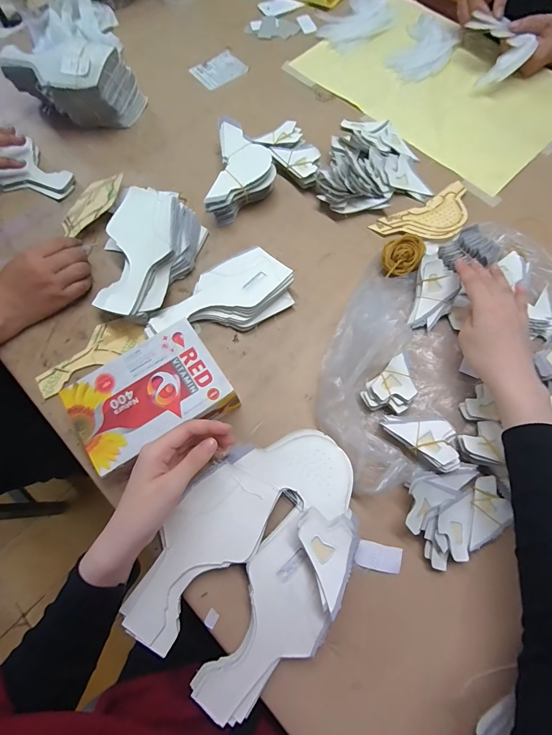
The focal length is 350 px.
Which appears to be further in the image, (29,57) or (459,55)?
(459,55)

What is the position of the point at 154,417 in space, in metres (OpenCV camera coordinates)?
(-0.127, 0.052, 0.362)

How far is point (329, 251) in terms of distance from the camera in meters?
0.500

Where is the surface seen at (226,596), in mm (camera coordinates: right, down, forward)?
(-52, 241, 365)

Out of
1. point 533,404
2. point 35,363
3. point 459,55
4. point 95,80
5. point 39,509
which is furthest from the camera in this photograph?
point 39,509

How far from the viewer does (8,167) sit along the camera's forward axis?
53.4 cm

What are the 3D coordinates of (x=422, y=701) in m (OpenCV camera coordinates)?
(0.137, 0.314, 0.327)

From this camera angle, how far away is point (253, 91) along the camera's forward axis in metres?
0.607

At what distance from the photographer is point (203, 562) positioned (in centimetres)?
35.6

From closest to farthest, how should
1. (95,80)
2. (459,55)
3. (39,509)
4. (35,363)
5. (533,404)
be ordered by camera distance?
1. (533,404)
2. (35,363)
3. (95,80)
4. (459,55)
5. (39,509)

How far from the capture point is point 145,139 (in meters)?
0.582

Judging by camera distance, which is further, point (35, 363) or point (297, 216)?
point (297, 216)

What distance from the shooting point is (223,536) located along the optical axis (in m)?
0.363

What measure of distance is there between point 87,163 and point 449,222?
574 millimetres

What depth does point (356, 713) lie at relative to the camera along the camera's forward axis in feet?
1.051

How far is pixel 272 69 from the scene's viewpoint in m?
0.621

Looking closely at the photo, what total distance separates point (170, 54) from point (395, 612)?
93.1cm

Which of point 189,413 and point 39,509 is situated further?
point 39,509

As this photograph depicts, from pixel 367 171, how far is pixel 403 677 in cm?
60.5

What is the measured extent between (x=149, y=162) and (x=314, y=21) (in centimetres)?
43.1

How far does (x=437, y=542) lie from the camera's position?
354 mm

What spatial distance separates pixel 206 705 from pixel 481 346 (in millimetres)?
438

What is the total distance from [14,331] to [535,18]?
2.974ft
